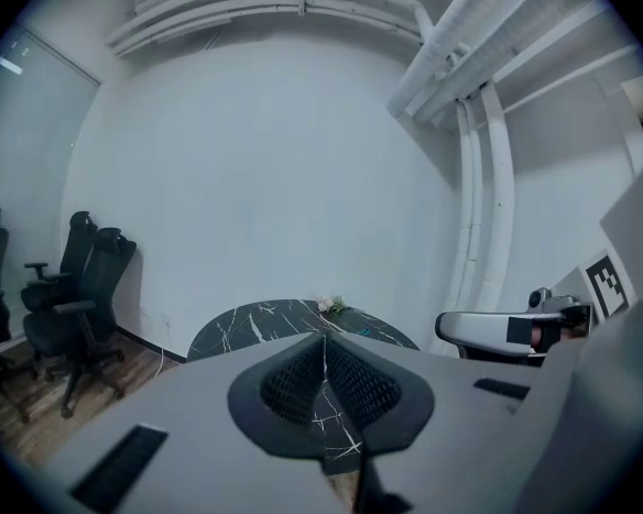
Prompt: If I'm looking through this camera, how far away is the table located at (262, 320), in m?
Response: around 0.657 m

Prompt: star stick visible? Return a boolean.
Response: false

